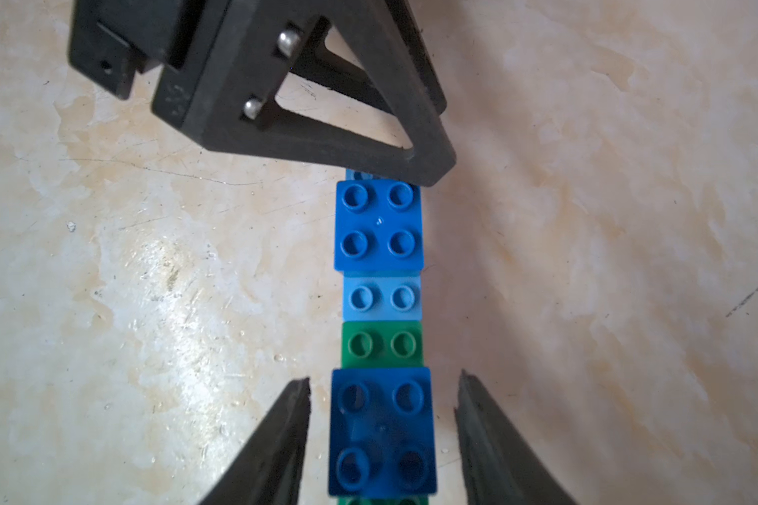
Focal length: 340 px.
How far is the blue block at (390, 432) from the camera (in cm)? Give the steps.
True size: about 3.0 cm
Endpoints: (330, 434), (433, 432)
Size in the image = sqrt((433 - 330)^2 + (434 - 432)^2) = 103 px
Depth = focal length * true size / size in the image = 340 * 3.0 / 103 = 9.9 cm
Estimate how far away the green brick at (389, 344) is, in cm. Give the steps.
True size: about 2.6 cm
Endpoints: (342, 344), (421, 344)
Size in the image = 421 - 342 = 79 px
Depth = focal length * true size / size in the image = 340 * 2.6 / 79 = 11.2 cm
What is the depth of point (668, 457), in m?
0.184
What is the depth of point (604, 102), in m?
0.250
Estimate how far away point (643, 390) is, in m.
0.194
